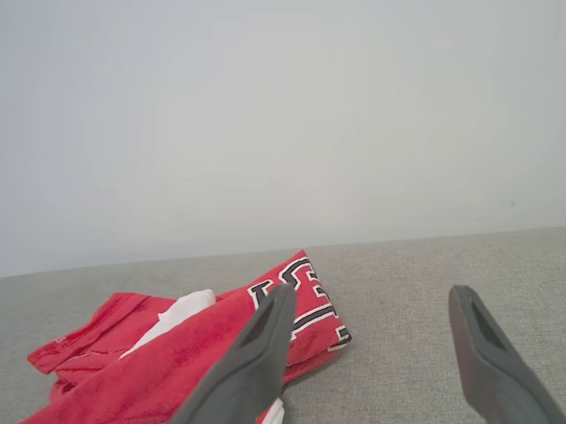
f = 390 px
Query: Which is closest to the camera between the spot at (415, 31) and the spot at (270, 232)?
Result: The spot at (415, 31), by the look of it.
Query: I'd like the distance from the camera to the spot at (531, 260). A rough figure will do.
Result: The spot at (531, 260) sits about 0.31m away.
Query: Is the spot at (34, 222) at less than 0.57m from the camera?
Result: nope
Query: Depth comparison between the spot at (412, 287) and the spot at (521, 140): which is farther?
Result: The spot at (521, 140) is further away.
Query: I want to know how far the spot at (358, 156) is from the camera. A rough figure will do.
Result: It's roughly 0.55m from the lens.
